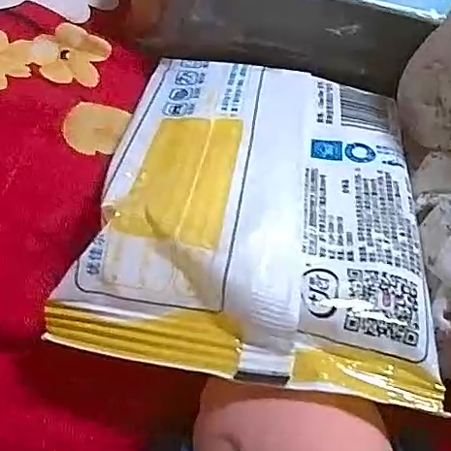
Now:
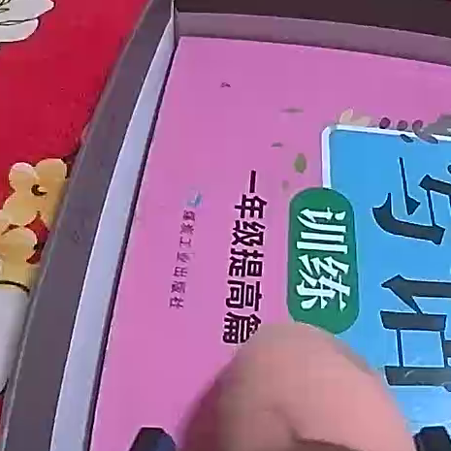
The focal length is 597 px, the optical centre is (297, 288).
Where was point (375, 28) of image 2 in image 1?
out of view
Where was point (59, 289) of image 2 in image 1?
out of view
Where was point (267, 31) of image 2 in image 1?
out of view
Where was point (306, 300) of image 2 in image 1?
out of view
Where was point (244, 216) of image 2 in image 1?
out of view
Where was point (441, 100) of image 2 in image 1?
out of view
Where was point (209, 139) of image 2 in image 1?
out of view
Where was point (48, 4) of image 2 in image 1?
out of view
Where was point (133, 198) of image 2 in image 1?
out of view
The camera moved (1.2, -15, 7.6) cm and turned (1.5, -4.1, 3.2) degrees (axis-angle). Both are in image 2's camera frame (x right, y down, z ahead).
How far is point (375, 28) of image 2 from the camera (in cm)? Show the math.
Same point in image 1: out of view, so can't triangulate
Depth by eye ≈ 22.1 cm
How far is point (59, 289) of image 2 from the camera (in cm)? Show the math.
Same point in image 1: out of view, so can't triangulate
Depth by eye ≈ 12.9 cm
